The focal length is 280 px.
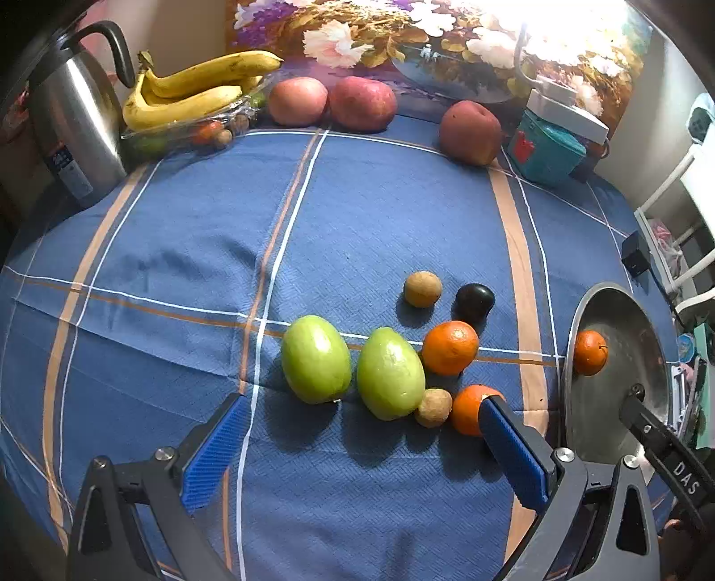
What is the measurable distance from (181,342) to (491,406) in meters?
0.193

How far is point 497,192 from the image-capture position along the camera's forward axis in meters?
0.252

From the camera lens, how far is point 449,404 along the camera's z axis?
0.153 metres

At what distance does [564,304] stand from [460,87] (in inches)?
11.61

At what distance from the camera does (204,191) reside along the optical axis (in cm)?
21.5

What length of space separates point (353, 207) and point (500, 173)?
19.7 cm

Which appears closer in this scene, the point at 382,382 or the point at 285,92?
the point at 382,382

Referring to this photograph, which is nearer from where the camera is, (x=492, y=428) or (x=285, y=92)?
(x=492, y=428)

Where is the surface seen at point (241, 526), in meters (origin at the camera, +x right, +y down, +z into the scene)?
(-0.077, 0.136, 0.124)

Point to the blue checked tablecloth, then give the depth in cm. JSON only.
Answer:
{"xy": [357, 214], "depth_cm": 21.8}

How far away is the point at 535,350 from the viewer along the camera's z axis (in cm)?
19.0

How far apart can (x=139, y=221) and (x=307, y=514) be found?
11.66 inches

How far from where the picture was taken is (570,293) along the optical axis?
0.216 meters

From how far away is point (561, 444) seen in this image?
158 millimetres

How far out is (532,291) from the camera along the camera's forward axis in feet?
0.687

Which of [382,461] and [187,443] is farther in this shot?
[382,461]

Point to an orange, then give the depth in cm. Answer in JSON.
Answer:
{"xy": [450, 347], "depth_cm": 15.3}

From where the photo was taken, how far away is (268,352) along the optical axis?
169 millimetres

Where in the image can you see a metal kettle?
(74, 120)

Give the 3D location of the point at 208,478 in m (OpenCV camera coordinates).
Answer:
(-0.049, 0.052, 0.066)

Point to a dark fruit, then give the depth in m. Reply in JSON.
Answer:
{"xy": [474, 301], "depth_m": 0.180}
